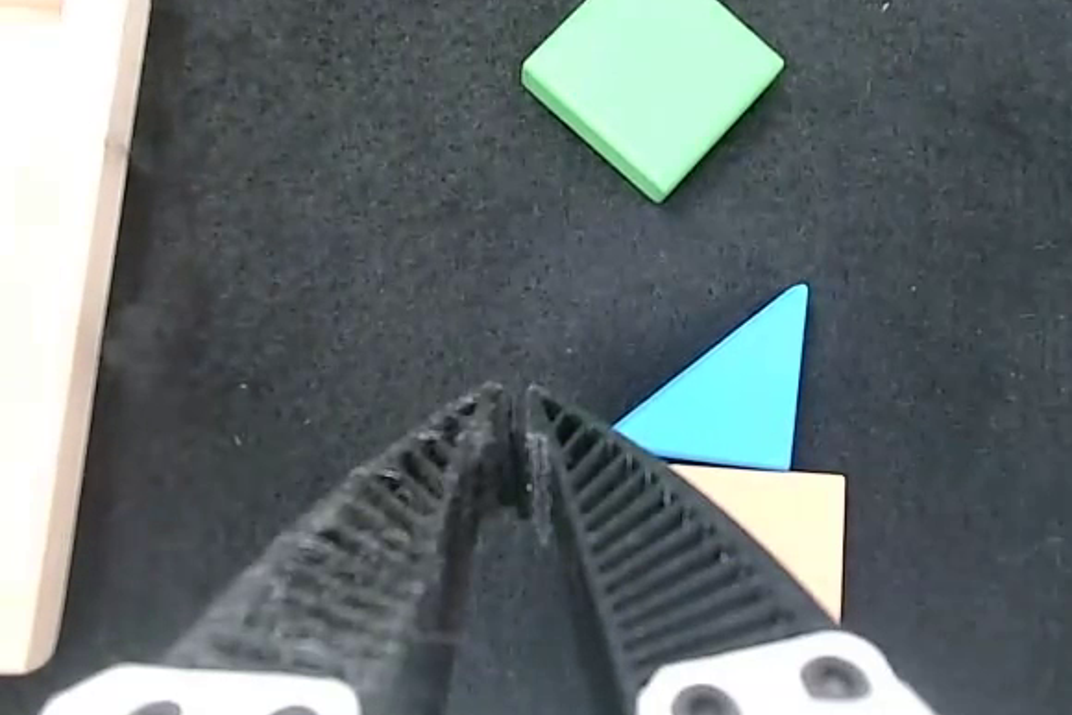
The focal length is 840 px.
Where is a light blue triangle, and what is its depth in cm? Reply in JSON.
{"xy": [725, 411], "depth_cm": 14.9}
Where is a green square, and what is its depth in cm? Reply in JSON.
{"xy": [651, 69], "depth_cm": 15.6}
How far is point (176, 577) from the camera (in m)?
0.14
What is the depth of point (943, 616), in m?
0.15
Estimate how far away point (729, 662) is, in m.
0.08
